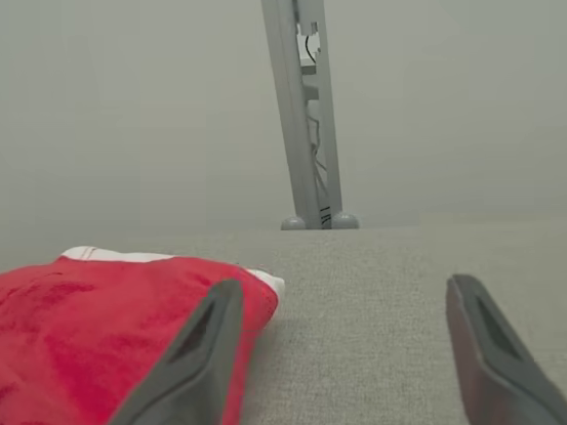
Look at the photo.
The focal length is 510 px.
* **the folded garment at (50, 382) range from camera (mm):** 230
* **Distance (pixel (122, 379), the folded garment at (50, 382)) (mm):** 29
* **sensor-to-pixel (122, 379) distance (mm):** 234
* **closer: pixel (167, 105) or pixel (352, 240):** pixel (352, 240)
